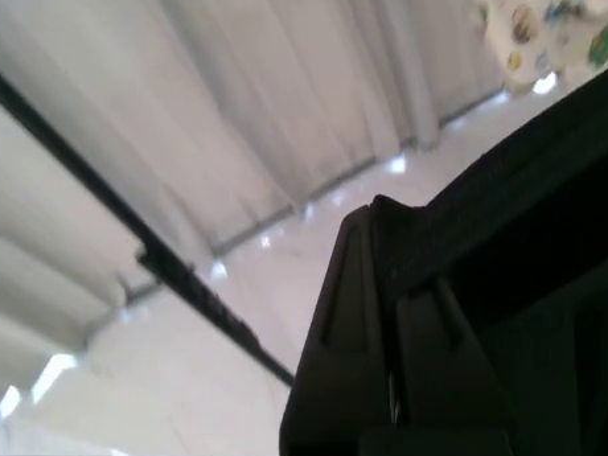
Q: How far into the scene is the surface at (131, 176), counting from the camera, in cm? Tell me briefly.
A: Looking through the camera, the surface at (131, 176) is about 132.6 cm away.
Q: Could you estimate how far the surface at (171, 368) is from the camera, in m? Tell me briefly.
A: The surface at (171, 368) lies at roughly 1.362 m from the camera.
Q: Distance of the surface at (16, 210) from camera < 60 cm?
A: No.
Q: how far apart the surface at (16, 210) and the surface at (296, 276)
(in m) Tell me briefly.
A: The distance from the surface at (16, 210) to the surface at (296, 276) is 0.826 m.
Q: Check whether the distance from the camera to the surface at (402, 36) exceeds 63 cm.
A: Yes.
